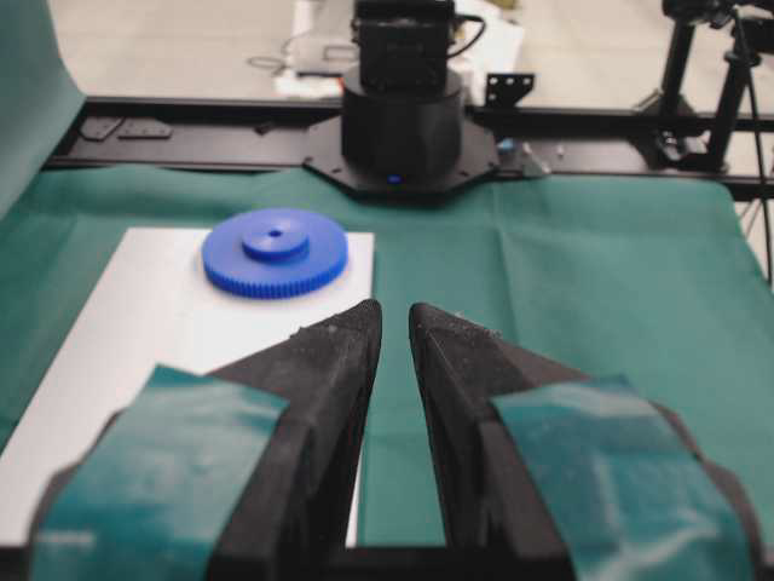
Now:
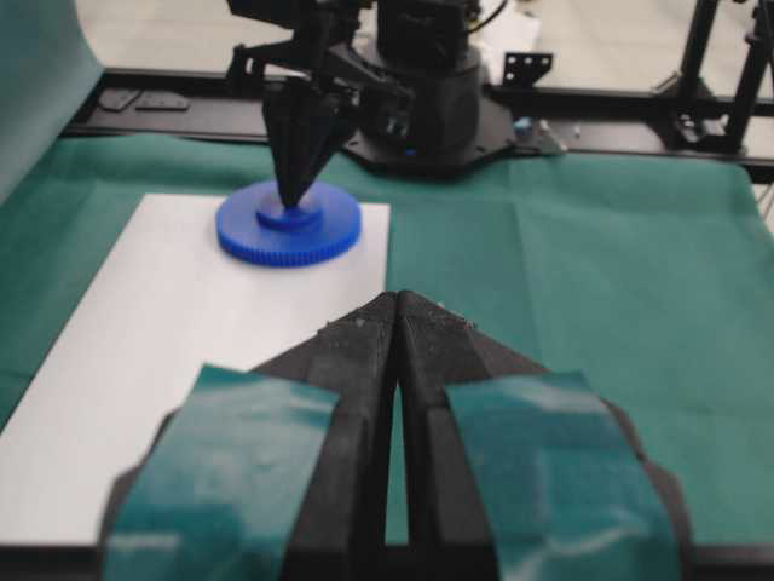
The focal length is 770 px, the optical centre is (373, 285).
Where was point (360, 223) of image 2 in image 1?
[347, 252]
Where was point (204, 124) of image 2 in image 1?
[187, 152]
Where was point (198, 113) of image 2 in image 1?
[181, 141]
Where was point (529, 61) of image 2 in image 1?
[510, 81]
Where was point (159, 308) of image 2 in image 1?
[143, 347]
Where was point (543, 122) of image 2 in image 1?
[526, 145]
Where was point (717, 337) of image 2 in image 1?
[703, 363]
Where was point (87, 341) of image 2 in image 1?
[71, 384]
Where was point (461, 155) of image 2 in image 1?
[443, 181]
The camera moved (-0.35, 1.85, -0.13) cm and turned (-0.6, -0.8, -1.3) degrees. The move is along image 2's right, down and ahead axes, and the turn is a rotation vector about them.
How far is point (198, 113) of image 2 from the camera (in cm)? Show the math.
Same point in image 1: (181, 141)
Lens distortion: small
Without the rotation = (181, 141) rotated by (0.6, 0.8, 1.3) degrees = (195, 129)
Disparity in y = 129 - 113 = 16 px
Pixels from centre = 129 - 285 = -156 px
Depth = (focal length × move down - pixels from centre × move ahead) / disparity = (770 × 1.85 - (-156) × (-0.13)) / 16 = (1424.5 - 20.28) / 16 = 1404.22 / 16 = 87.8 cm
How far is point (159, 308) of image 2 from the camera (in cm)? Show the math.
Same point in image 1: (143, 347)
Lens distortion: small
Without the rotation = (143, 347) rotated by (0.6, 0.8, 1.3) degrees = (154, 334)
Disparity in y = 334 - 308 = 26 px
Pixels from centre = 334 - 285 = 49 px
Depth = (focal length × move down - pixels from centre × move ahead) / disparity = (770 × 1.85 - 49 × (-0.13)) / 26 = (1424.5 - (-6.37)) / 26 = 1430.87 / 26 = 55.0 cm
